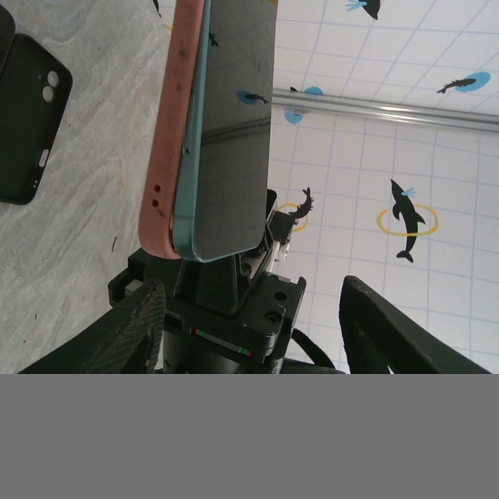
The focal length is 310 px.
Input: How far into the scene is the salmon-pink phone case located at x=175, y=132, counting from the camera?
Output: The camera is 9.4 cm from the salmon-pink phone case located at x=175, y=132.
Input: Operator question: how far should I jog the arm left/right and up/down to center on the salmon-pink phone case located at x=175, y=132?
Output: It needs 2.4 cm left and 4.5 cm up.
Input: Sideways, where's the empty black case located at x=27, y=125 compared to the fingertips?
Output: My estimate is 21.6 cm left.
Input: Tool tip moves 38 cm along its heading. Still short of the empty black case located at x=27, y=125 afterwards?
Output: no
